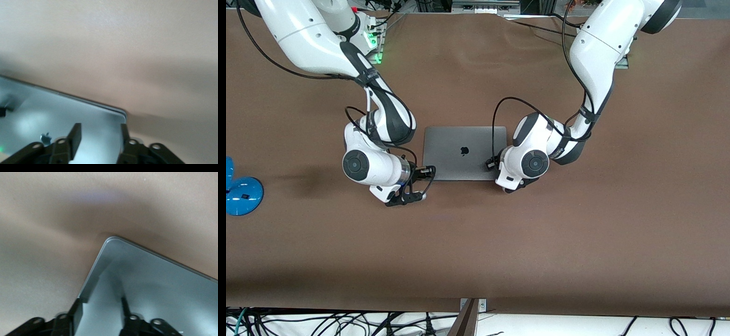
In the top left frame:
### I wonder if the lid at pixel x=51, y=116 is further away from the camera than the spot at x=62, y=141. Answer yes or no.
yes

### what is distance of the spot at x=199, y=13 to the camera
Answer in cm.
15.1 cm

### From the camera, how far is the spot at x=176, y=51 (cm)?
16.9 cm

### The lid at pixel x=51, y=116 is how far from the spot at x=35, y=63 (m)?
0.102 m

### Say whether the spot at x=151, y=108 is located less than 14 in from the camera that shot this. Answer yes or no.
yes

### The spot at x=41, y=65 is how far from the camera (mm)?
234 mm

